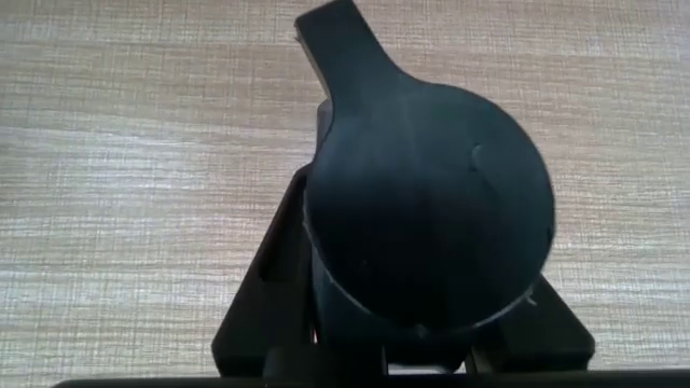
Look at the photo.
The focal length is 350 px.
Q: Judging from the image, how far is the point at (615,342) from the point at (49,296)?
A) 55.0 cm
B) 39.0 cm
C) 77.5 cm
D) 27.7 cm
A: D
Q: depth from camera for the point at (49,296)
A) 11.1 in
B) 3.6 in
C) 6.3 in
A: C
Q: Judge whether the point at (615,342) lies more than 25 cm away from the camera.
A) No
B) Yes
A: A
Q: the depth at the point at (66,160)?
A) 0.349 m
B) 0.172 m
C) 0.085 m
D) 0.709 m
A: B
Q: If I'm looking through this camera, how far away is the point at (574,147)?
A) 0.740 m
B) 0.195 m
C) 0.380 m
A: B
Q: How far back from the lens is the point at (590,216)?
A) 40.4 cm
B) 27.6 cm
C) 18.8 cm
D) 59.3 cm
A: C
